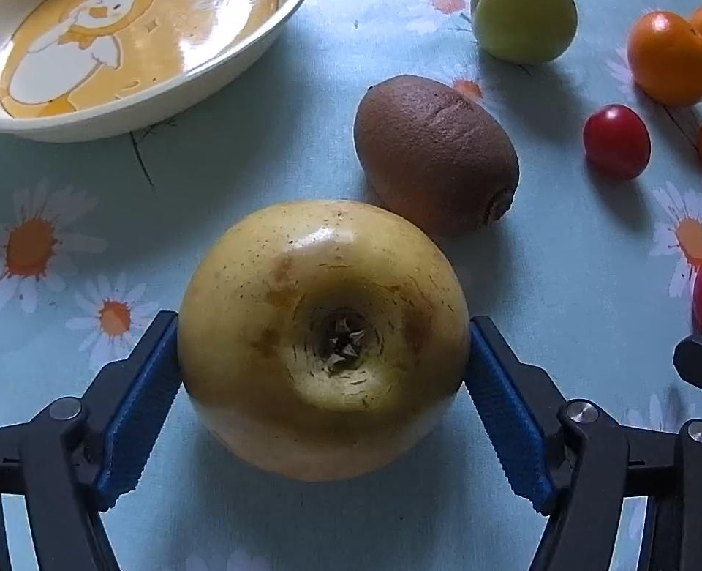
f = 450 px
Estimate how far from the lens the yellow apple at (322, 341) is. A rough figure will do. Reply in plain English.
I'd estimate 3 inches.
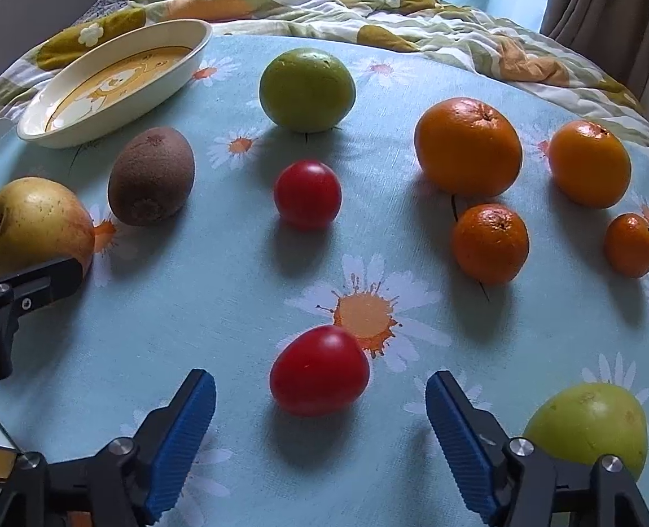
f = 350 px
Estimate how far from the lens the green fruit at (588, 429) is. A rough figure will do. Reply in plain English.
I'd estimate 3 inches.
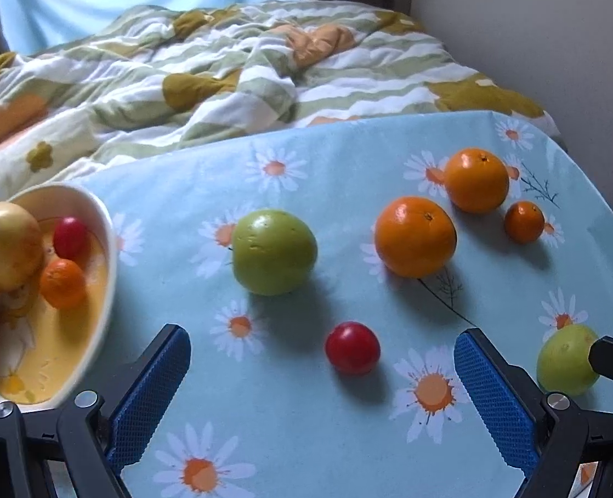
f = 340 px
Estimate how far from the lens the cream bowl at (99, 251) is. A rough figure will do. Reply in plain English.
I'd estimate 9 inches.
